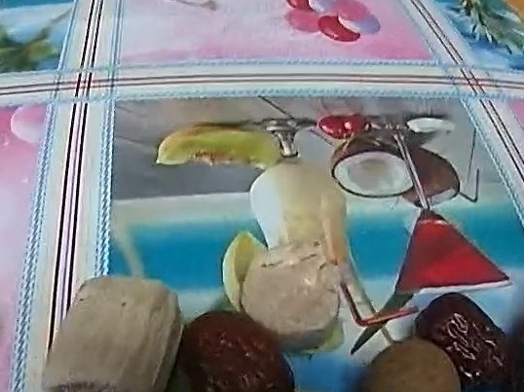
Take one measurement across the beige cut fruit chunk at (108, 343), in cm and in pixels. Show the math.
True size ≈ 2.4 cm
Opposite edges: (59, 329), (174, 363)
Size in the image = √((174 − 59)² + (363 − 329)²) = 120 px
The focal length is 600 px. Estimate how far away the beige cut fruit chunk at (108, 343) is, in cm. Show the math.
Depth = focal length × true size / size in the image = 600 × 2.4 / 120 = 12.0 cm
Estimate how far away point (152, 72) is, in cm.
20.4
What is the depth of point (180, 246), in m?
0.156
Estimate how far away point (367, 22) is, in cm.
23.0
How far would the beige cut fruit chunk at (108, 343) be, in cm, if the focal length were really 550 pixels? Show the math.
Depth = focal length × true size / size in the image = 550 × 2.4 / 120 = 11.0 cm
